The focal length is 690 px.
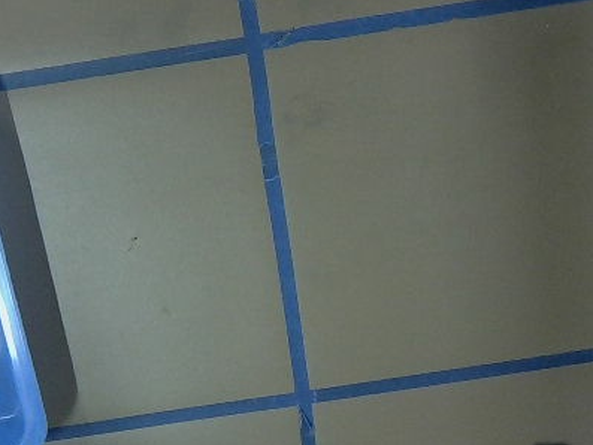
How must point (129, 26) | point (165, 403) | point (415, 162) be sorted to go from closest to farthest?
point (129, 26) < point (415, 162) < point (165, 403)

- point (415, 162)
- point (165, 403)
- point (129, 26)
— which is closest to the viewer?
point (129, 26)

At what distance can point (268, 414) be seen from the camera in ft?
1.59

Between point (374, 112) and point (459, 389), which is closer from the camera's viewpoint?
point (374, 112)

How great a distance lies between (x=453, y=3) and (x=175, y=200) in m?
0.21

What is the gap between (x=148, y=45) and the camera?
41.7 centimetres

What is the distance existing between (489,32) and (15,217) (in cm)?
31.9

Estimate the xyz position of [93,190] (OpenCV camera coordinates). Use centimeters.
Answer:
(-12.9, -2.0, 43.7)

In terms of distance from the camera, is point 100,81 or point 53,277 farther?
point 53,277

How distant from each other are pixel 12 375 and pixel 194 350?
4.89 inches

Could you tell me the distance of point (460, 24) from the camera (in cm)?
42.8

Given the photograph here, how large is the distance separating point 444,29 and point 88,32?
216 millimetres

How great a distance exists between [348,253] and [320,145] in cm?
7.4

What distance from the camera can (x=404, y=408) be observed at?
19.38 inches

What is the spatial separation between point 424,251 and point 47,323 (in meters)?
0.26

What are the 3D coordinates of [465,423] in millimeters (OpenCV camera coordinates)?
(119, 142, 498)

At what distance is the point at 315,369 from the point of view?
480 mm

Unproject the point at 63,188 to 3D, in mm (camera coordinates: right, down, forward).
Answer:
(-148, -21, 436)

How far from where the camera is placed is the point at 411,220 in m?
0.46

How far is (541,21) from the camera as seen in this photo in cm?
43.1

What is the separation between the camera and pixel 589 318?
1.590ft

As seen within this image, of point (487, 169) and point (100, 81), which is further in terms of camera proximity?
point (487, 169)

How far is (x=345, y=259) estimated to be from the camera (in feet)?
1.51
